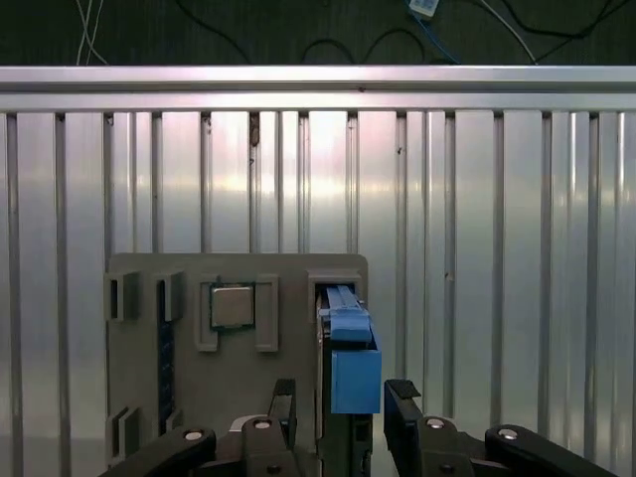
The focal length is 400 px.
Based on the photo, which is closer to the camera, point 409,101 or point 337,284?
point 337,284

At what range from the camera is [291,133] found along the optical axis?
12.60 inches

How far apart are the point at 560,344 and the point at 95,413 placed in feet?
1.279

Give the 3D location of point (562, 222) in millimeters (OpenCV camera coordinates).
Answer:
(203, -18, 321)

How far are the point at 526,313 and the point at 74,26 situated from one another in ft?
4.614

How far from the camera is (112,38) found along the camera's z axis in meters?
1.150

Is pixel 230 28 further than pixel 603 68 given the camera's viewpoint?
Yes

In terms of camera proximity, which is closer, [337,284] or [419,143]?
[337,284]

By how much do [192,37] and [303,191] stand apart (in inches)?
41.71

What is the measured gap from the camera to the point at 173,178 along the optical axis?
1.053ft

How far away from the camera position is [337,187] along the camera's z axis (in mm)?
320

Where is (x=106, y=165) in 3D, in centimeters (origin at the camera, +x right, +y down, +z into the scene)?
(-17.3, -6.5, 32.2)

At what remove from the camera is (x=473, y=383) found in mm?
323

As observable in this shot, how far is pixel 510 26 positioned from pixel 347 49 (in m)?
0.487

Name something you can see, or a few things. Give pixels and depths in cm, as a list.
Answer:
- processor chip (232, 307): 30.5 cm

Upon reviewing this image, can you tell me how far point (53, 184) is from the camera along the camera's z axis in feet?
1.052

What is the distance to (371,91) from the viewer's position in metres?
0.320

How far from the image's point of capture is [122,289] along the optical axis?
0.292 metres
